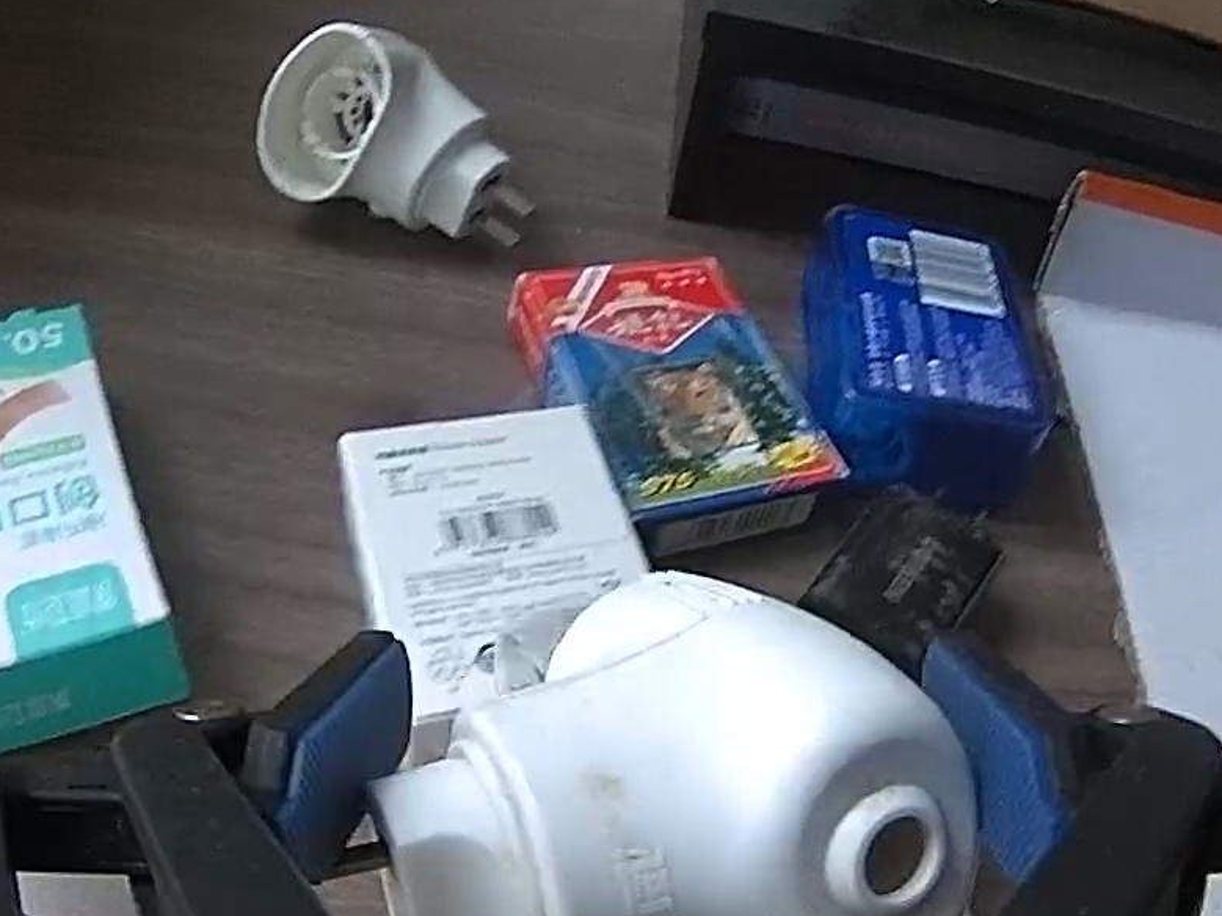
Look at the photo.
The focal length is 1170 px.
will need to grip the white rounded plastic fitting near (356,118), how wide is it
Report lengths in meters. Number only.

0.051

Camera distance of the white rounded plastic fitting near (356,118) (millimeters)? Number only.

323

